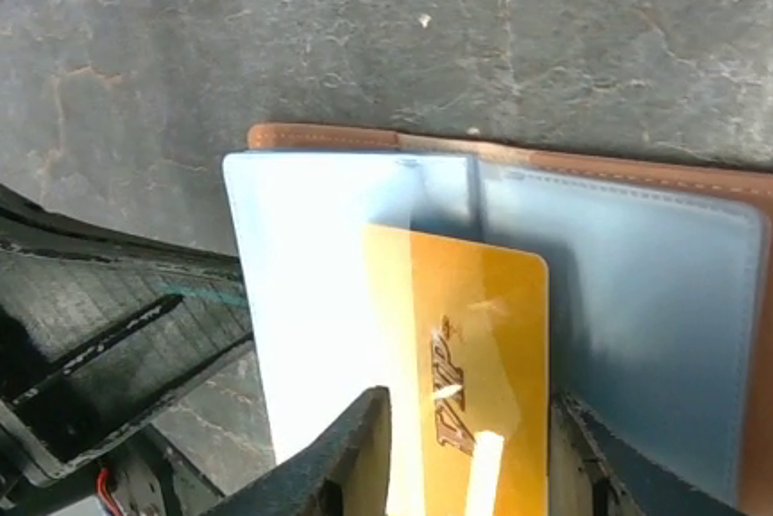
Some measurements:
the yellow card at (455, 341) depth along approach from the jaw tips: 0.5 in
